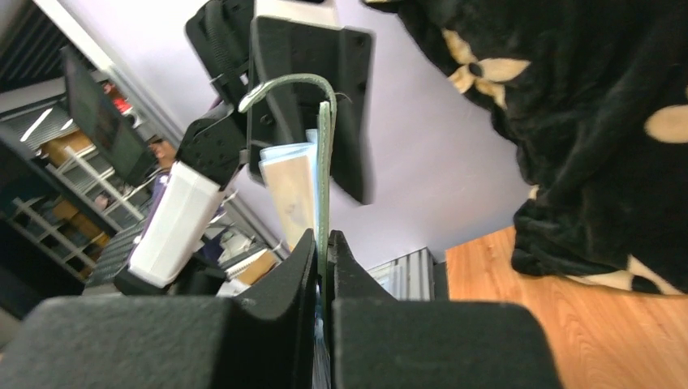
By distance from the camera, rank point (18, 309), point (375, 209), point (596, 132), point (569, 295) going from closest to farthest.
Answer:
1. point (596, 132)
2. point (569, 295)
3. point (375, 209)
4. point (18, 309)

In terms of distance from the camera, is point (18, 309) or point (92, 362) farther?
point (18, 309)

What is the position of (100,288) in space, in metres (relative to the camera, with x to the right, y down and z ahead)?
(-0.491, 0.197, 0.706)

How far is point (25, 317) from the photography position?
126.43 inches

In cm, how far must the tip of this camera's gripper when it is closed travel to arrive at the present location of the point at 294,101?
9.6

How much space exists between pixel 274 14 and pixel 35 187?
16.310 feet

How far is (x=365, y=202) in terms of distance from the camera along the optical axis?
8.13 inches

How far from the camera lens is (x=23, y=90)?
3.788m

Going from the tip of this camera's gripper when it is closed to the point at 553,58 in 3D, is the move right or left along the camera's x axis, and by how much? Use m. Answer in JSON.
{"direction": "right", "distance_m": 0.233}

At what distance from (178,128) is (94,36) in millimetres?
212

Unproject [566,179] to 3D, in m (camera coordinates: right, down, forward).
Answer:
(0.283, -0.016, 0.434)

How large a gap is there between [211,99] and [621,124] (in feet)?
2.065

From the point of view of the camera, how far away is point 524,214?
1.848 ft

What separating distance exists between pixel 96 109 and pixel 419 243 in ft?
2.177

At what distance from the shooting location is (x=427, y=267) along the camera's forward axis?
72.0 centimetres

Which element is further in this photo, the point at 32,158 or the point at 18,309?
the point at 32,158

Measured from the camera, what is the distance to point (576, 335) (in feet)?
1.449

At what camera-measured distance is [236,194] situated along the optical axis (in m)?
0.757

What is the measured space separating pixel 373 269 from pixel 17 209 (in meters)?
4.688

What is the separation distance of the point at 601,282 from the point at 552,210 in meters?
0.110

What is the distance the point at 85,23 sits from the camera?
0.631 meters

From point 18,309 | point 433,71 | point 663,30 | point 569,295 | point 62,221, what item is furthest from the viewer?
point 62,221

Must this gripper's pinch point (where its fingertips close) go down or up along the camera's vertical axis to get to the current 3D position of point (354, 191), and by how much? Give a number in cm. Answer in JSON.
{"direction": "up", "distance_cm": 2.0}

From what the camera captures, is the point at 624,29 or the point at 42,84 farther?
the point at 42,84

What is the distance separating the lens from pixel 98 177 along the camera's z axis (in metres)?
3.767

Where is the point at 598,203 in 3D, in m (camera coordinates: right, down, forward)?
(0.313, 0.013, 0.420)

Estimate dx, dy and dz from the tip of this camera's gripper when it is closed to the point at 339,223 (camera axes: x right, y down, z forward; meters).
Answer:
(0.003, 0.048, 0.618)
